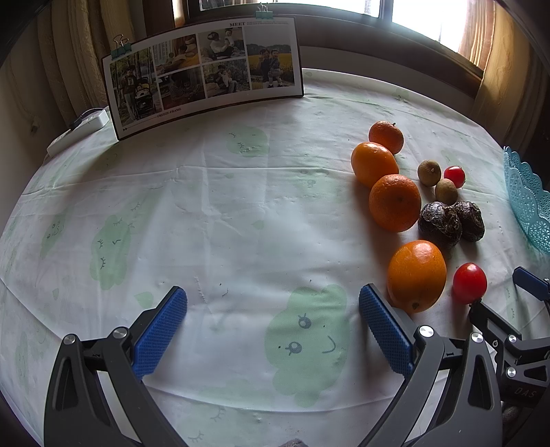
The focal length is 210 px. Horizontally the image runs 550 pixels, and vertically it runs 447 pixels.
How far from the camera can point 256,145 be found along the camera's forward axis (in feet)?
0.645

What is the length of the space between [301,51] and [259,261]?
67.4 centimetres

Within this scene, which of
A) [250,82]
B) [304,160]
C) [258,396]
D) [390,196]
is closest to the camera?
[258,396]

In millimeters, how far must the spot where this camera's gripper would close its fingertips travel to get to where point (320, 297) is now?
33

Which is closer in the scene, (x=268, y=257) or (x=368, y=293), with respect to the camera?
(x=368, y=293)

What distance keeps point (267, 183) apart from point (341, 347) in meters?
0.126

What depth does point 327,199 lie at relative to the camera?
0.154m

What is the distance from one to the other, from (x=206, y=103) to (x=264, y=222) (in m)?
0.219

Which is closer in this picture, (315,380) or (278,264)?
(315,380)

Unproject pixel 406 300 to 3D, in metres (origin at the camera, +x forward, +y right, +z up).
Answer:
(0.089, 0.069, -0.038)

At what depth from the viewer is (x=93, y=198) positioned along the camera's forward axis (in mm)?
164

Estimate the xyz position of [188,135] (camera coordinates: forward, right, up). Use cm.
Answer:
(21.6, -9.8, 10.7)

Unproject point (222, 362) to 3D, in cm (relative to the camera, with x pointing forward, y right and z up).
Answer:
(9.1, -2.6, -7.0)

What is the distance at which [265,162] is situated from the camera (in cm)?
18.1

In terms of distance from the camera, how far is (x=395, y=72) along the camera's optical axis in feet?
1.577

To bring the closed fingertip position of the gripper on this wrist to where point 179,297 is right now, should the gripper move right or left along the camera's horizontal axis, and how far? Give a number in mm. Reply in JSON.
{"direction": "left", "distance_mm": 50}

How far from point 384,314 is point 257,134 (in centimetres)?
20.1

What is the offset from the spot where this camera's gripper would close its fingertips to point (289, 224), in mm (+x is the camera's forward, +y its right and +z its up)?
(10, 11, 37)

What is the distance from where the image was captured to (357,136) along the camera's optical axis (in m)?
0.211

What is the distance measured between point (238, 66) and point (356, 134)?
0.614 ft

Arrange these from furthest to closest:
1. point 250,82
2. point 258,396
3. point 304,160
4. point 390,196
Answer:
point 250,82
point 304,160
point 390,196
point 258,396

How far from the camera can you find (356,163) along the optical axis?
15.3 centimetres

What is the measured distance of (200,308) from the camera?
10.8 cm

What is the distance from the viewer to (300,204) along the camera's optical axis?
15.2 cm

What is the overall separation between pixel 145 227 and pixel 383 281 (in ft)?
0.560

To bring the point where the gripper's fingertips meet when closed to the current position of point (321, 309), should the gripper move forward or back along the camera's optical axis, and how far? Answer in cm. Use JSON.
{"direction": "back", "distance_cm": 2.4}

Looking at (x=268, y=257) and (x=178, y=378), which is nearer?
(x=178, y=378)
